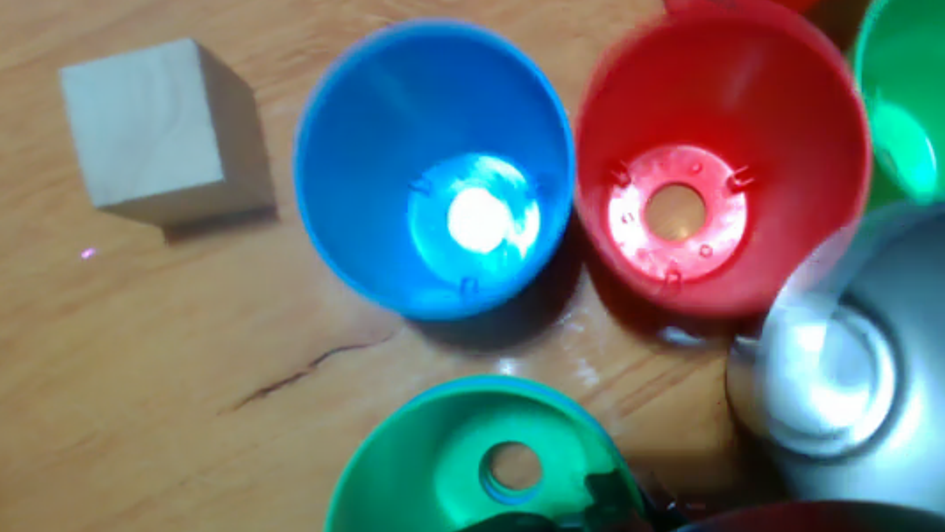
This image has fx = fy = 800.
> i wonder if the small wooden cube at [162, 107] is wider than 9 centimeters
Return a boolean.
false
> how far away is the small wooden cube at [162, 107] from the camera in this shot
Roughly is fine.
26 centimeters
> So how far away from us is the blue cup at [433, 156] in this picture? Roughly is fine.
30 centimeters
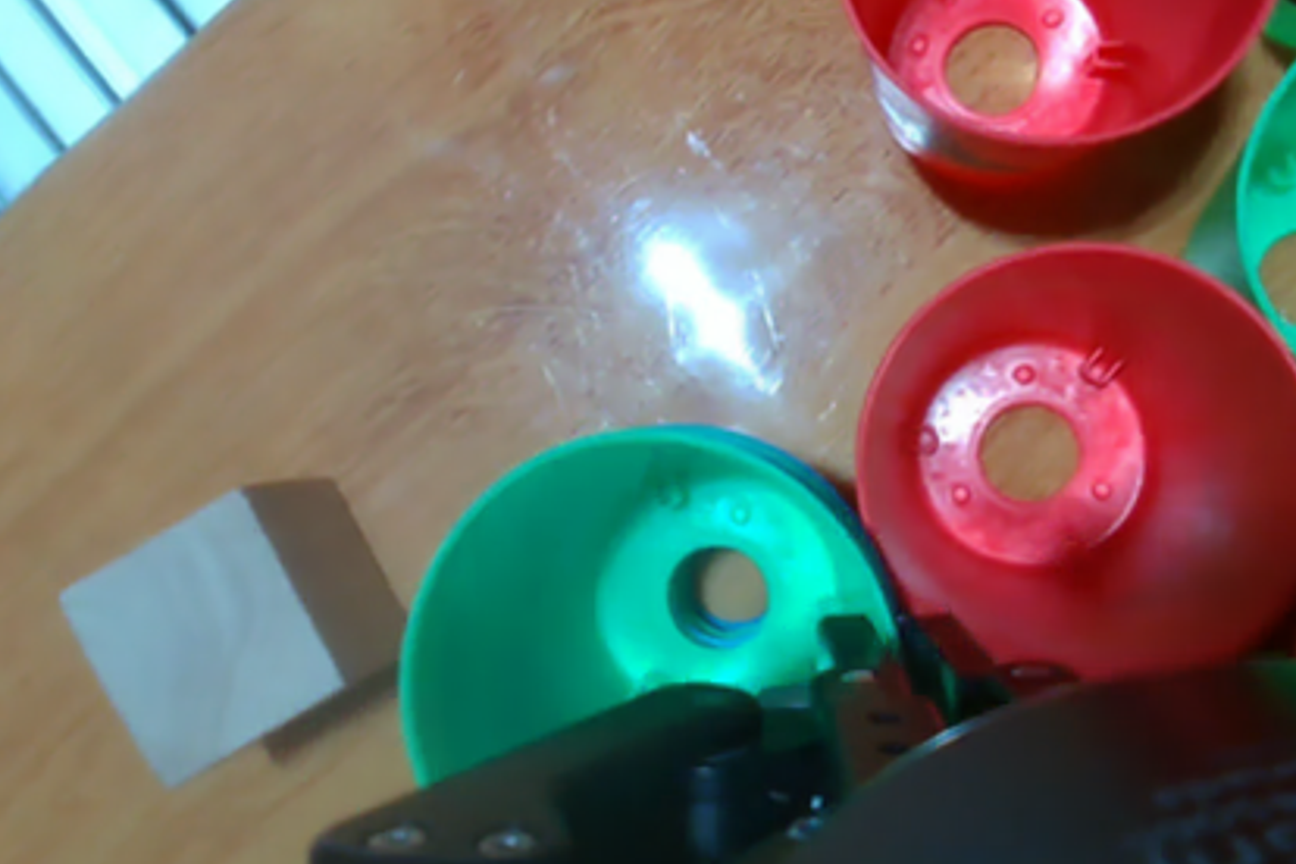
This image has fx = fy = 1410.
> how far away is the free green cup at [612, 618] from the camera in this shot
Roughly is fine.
29 centimeters
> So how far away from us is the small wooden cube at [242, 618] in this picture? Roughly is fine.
30 centimeters
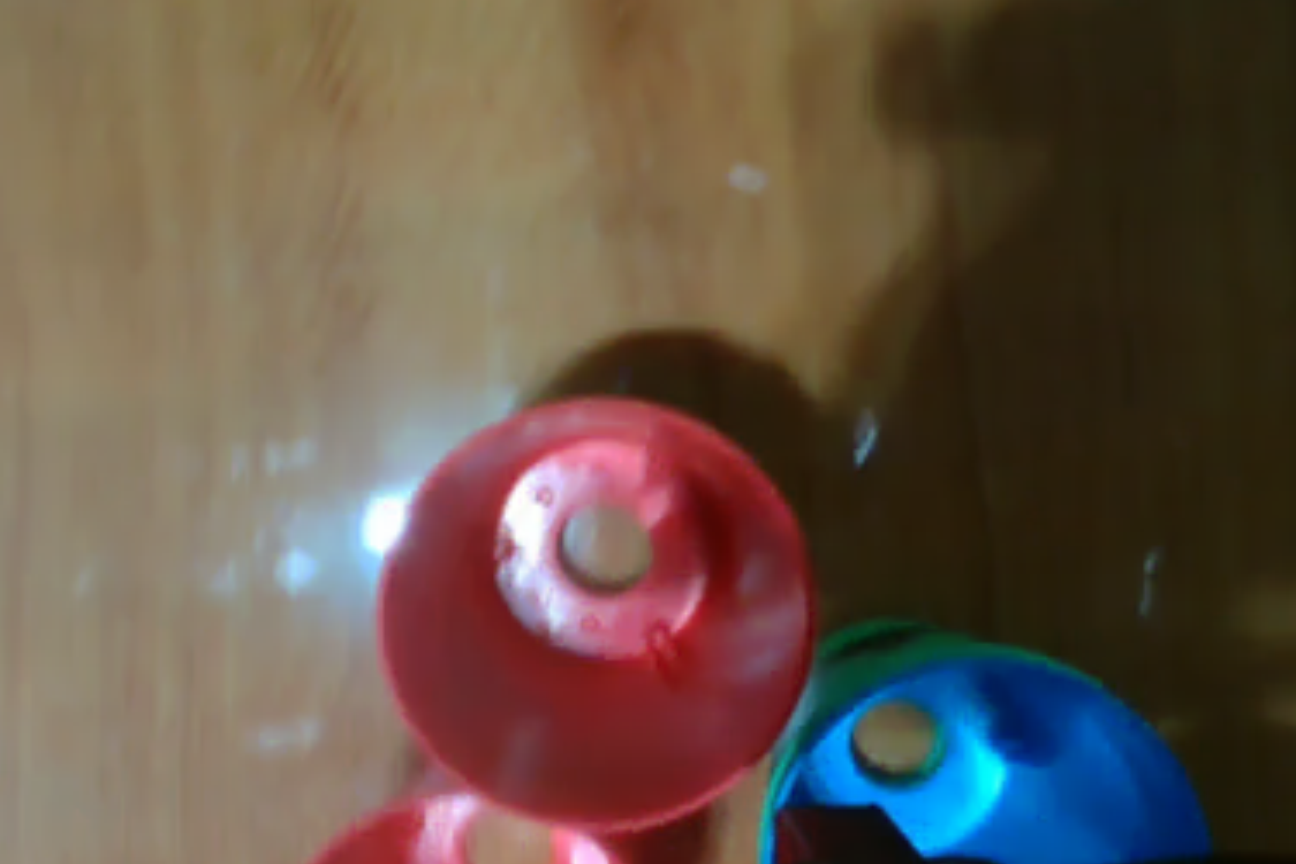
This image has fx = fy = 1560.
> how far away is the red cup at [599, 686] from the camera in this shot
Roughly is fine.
35 centimeters
